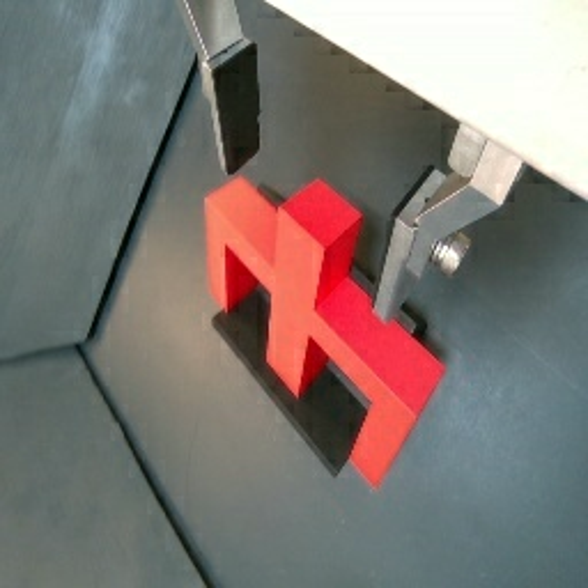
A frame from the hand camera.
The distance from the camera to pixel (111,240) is 13.9 in.
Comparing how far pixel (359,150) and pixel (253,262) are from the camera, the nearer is pixel (253,262).
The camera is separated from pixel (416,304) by 9.2 in.
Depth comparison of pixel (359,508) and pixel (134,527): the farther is pixel (134,527).
